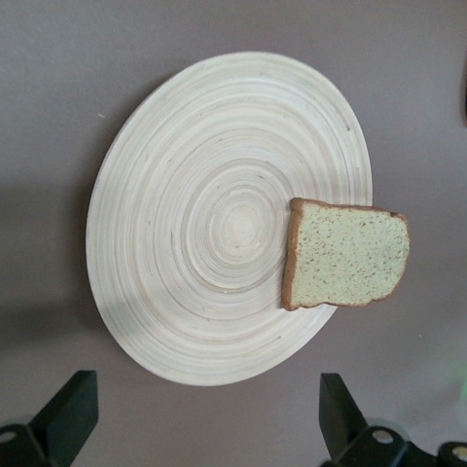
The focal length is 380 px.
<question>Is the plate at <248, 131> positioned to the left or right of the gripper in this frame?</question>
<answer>Right.</answer>
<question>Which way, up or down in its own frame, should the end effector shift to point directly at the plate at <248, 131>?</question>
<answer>Up.</answer>
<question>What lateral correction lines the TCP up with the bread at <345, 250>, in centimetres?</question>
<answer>12.7 centimetres right.</answer>
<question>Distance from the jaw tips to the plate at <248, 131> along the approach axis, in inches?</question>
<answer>Roughly 7.0 inches.</answer>
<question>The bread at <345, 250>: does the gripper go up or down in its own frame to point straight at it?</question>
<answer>Up.</answer>
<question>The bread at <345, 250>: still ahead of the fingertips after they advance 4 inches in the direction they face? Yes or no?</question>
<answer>Yes.</answer>
